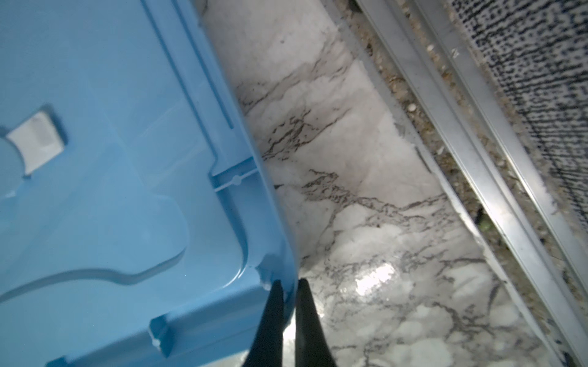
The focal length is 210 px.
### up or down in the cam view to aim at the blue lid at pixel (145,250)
Up

